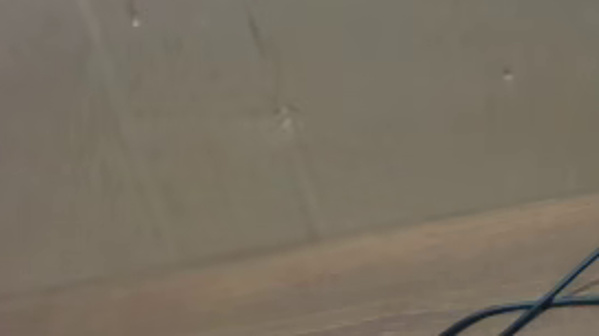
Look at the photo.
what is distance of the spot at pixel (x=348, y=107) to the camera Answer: 61.9cm or so.
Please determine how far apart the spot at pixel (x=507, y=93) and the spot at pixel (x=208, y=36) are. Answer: It's about 25.2cm.
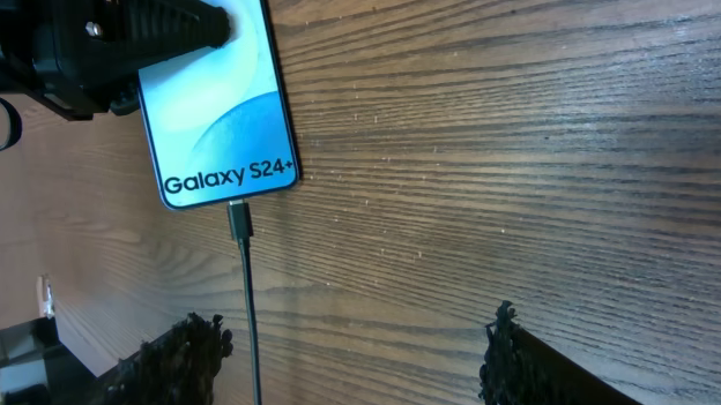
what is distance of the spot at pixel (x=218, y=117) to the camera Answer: 22.3cm or so.
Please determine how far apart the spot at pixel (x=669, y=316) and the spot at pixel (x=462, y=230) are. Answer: It's about 7.7cm.
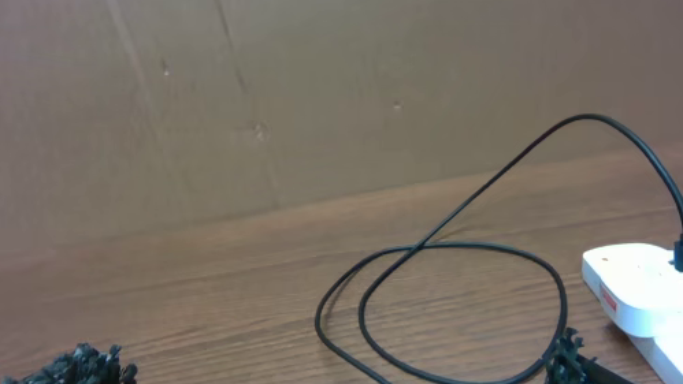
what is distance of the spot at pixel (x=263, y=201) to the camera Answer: 66.1cm or so.
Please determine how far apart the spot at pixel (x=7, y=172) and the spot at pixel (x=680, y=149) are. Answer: It's about 94.2cm.
